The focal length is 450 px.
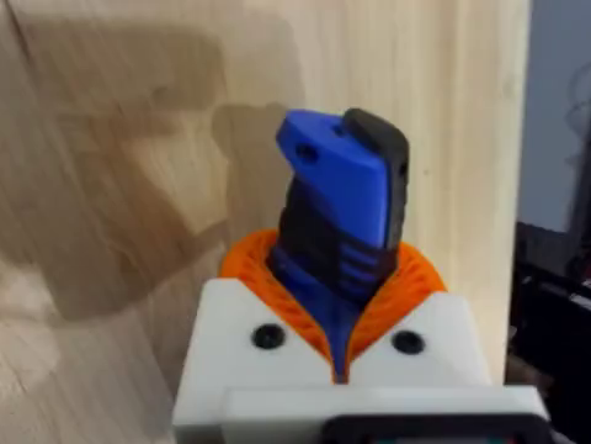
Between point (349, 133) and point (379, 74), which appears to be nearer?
point (349, 133)

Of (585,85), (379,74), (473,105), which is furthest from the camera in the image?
(585,85)

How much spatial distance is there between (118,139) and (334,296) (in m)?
0.096

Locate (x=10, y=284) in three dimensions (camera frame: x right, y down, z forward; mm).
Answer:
(-96, 21, 160)

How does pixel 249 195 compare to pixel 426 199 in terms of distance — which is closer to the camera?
pixel 249 195

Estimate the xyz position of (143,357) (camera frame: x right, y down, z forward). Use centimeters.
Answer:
(-6.5, 5.8, 20.1)

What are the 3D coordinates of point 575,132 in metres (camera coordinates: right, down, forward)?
(0.708, -0.226, 1.085)

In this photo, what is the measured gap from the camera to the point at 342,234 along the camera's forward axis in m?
0.157

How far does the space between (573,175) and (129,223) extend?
121.7cm

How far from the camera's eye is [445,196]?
1.000ft

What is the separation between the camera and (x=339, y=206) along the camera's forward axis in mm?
153

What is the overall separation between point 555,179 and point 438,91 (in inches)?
41.54

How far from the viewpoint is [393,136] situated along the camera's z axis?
0.499ft

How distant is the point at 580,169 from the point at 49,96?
1243mm

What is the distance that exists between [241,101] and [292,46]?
0.112 ft

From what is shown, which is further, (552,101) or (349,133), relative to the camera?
(552,101)

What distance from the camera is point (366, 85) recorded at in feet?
0.753

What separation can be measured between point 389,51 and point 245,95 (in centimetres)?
8.9

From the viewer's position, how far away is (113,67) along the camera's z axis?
15.8cm

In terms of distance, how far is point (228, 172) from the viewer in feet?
0.646

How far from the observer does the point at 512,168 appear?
0.352 metres

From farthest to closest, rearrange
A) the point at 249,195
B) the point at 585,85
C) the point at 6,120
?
the point at 585,85
the point at 249,195
the point at 6,120

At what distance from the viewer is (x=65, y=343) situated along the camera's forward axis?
0.178 meters
